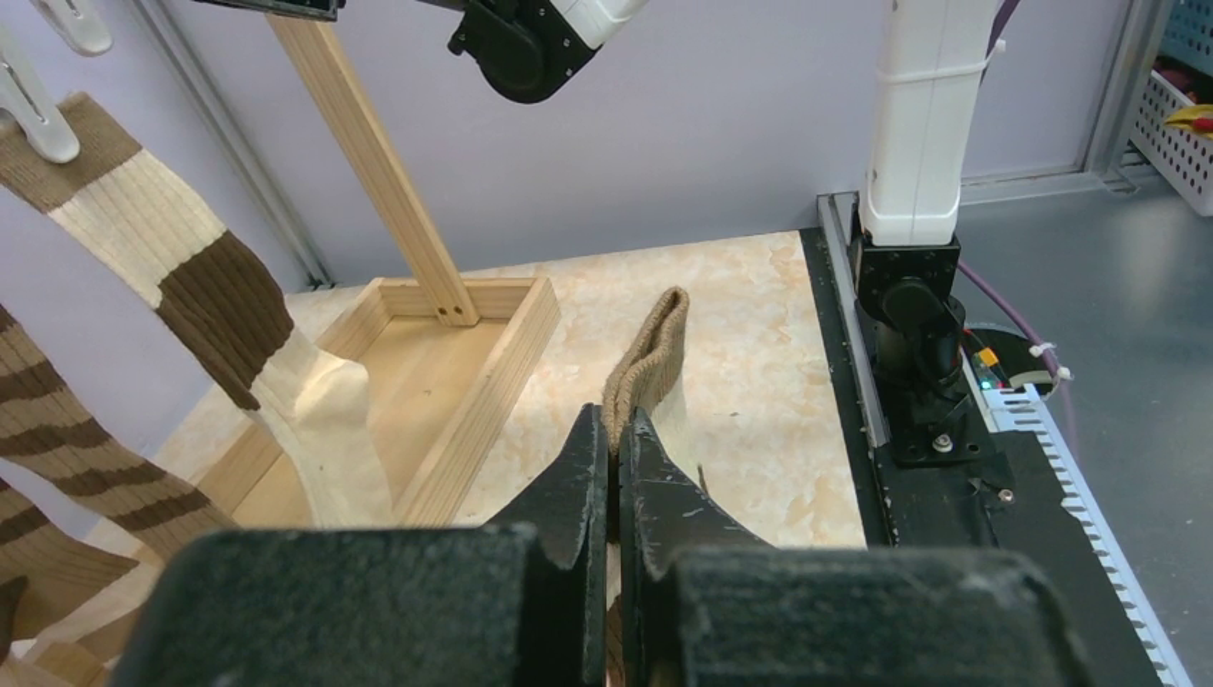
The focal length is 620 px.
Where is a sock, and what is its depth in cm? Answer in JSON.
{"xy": [115, 199], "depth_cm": 24.5}
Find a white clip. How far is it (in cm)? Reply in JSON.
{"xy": [56, 132], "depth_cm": 22.4}
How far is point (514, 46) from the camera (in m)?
0.354
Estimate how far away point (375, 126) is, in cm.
56.6
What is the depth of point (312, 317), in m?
0.812
